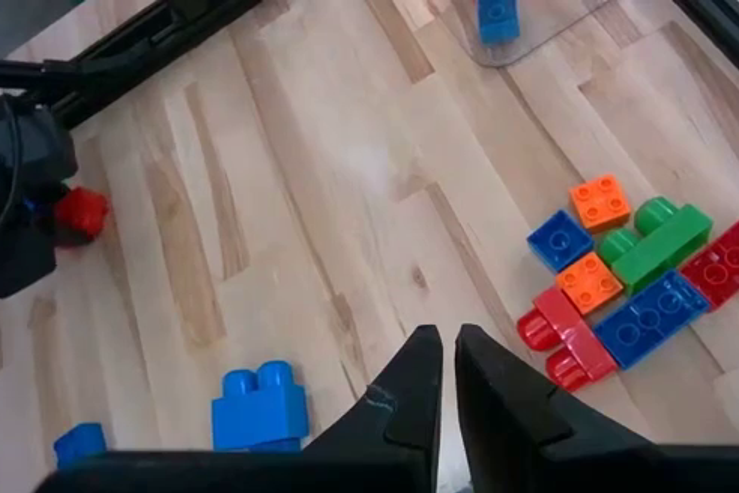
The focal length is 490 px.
Q: After a quarter turn clockwise of the image, which of the chunky green block at pixel (676, 227) or the blue block at pixel (670, 302) lies closer to the left edge?
A: The blue block.
Q: Where should a text box go to avoid covering the blue block at pixel (670, 302), left or right?
A: Left.
Q: Suppose a haze effect is added that grows stronger toward the top of the picture; which of the blue block at pixel (670, 302) or the chunky green block at pixel (676, 227) looks hazier?
A: The chunky green block.
Q: If the chunky green block at pixel (676, 227) were slid straight up to the top edge of the photo, would it still be in the left half?
A: No.
